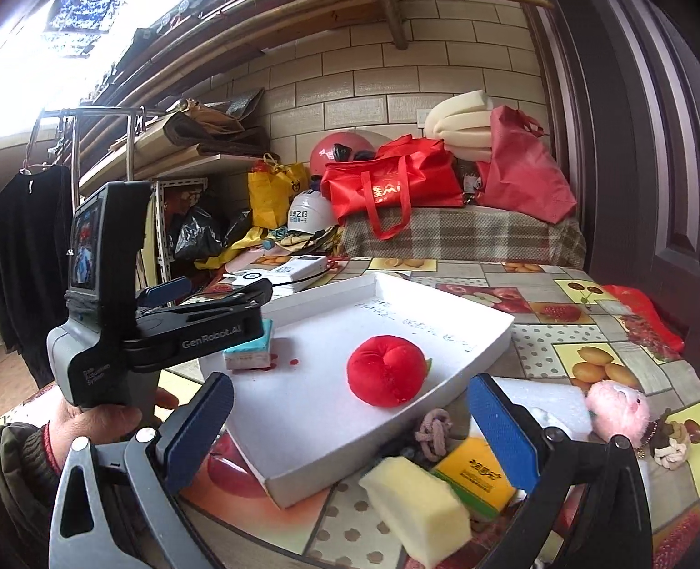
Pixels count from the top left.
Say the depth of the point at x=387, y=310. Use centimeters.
41.4
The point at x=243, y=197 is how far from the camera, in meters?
1.215
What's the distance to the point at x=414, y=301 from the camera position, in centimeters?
39.4
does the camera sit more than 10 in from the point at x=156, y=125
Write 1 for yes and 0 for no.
1
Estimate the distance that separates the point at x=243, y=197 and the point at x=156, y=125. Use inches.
23.3
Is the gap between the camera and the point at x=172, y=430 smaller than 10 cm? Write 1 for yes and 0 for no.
1
